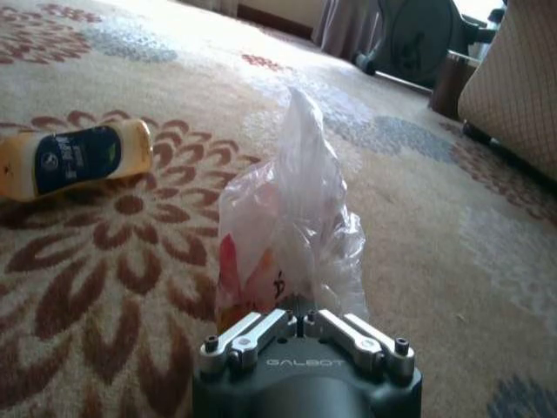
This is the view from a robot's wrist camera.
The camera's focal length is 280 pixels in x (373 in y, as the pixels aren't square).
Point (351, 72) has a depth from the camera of 184.1 cm.
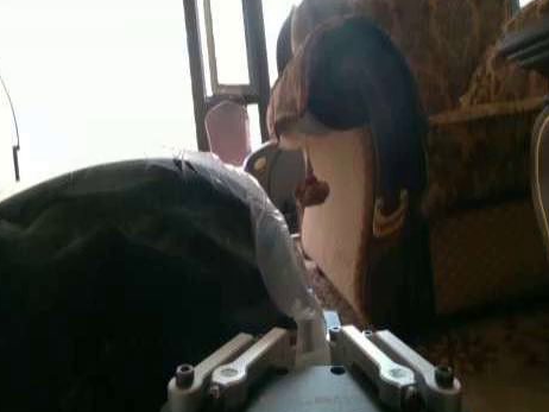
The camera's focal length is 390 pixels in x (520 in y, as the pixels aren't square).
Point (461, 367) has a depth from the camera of 88.0 cm.
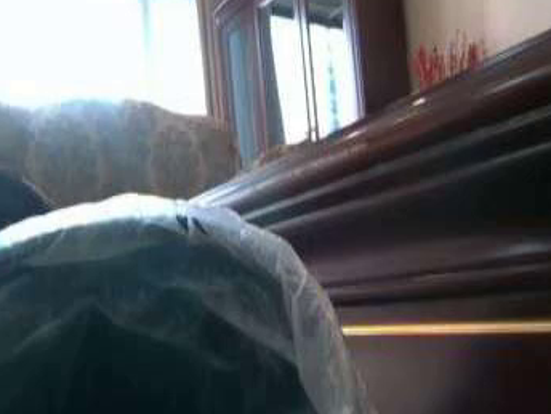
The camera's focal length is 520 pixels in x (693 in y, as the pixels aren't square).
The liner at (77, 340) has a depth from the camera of 25.9 cm.
